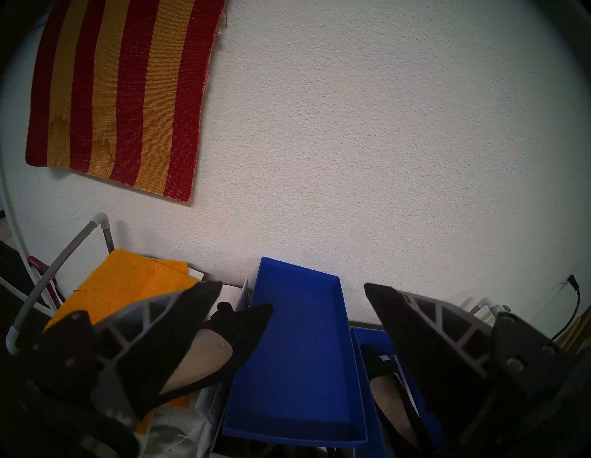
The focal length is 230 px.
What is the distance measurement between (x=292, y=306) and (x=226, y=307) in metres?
0.153

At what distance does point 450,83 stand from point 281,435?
20.08 inches

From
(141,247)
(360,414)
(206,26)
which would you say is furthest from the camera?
(141,247)

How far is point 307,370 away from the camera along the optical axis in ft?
1.044

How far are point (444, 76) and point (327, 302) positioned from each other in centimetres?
42.5

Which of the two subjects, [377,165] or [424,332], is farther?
[377,165]

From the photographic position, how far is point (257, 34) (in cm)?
25.2

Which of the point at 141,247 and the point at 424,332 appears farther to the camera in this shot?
the point at 141,247

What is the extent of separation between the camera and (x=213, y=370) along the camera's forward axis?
0.743ft

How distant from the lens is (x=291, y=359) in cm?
32.6

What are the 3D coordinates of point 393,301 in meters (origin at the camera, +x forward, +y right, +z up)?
(0.086, 0.040, -0.029)

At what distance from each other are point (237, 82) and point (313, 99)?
10.6cm

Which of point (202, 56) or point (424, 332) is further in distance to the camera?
point (202, 56)

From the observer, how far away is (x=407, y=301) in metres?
0.081

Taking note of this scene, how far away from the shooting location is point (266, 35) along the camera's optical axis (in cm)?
25.3

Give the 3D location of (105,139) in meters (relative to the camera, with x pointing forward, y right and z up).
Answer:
(0.318, -0.310, 0.145)

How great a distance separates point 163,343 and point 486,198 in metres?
0.513

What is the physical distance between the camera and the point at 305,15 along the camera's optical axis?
23.7 centimetres

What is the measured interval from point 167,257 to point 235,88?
368mm

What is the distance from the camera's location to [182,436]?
0.247 metres

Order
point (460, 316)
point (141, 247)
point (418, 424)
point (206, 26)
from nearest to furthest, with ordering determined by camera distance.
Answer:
point (460, 316)
point (206, 26)
point (418, 424)
point (141, 247)

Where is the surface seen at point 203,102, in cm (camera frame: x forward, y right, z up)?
(30.0, -12.8, 17.8)

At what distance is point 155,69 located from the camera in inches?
10.46
